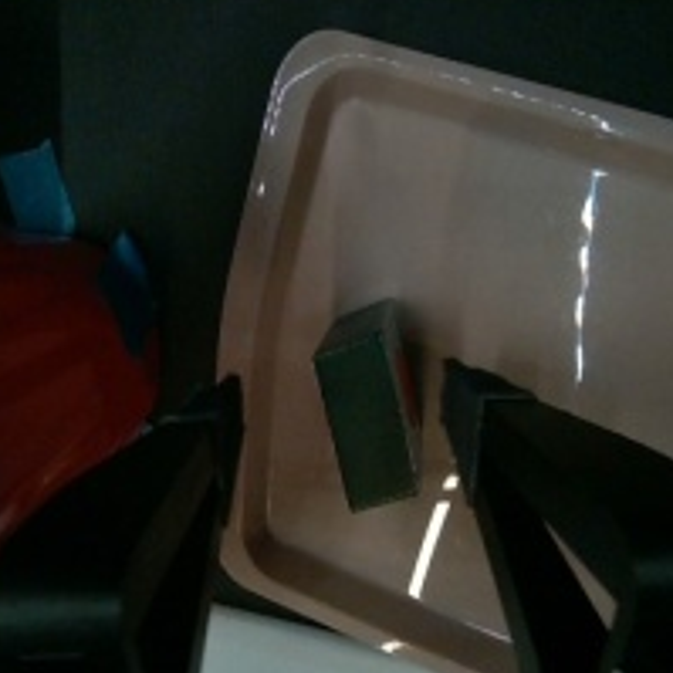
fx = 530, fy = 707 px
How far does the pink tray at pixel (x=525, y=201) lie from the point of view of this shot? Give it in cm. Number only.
16.7
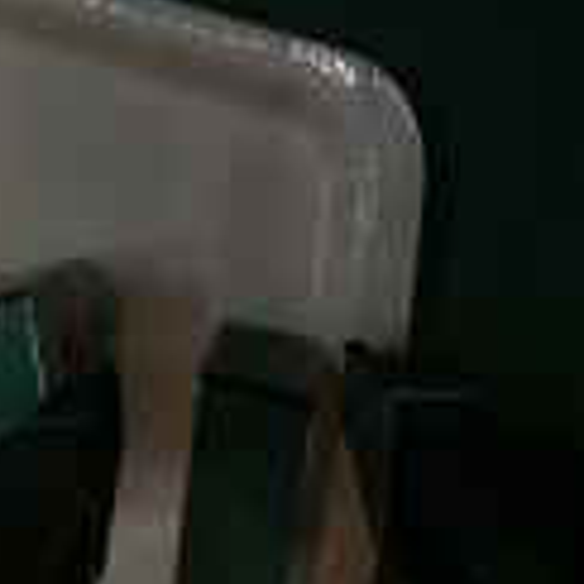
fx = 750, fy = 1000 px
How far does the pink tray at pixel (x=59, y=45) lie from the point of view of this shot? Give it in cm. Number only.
16.6
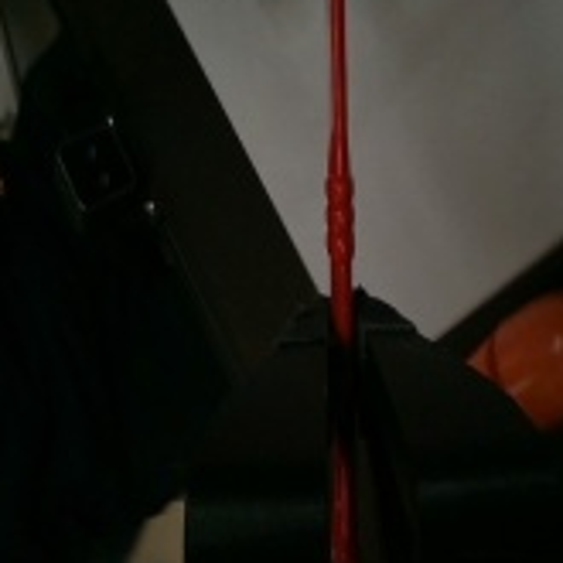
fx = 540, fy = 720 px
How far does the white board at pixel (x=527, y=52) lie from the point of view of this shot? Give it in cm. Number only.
18.8
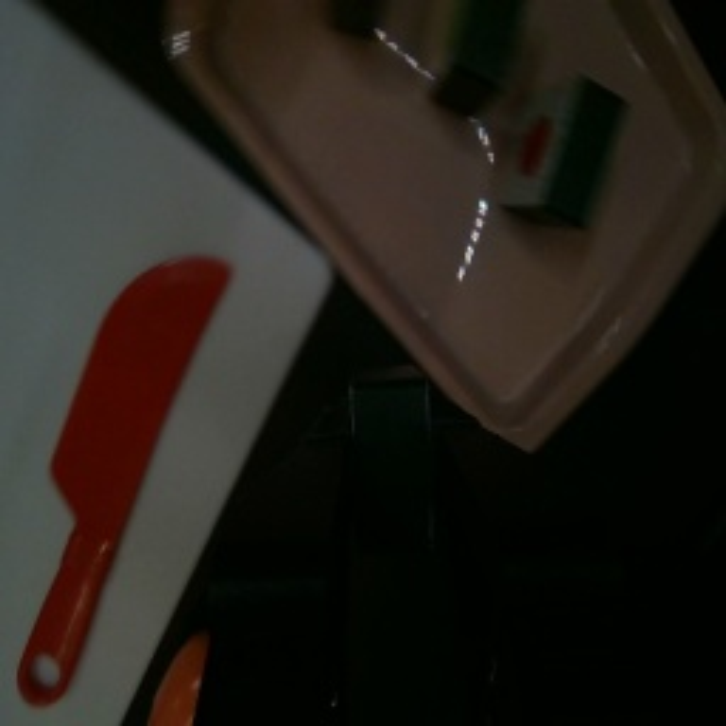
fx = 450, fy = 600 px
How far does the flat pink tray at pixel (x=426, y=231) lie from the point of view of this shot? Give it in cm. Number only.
19.5
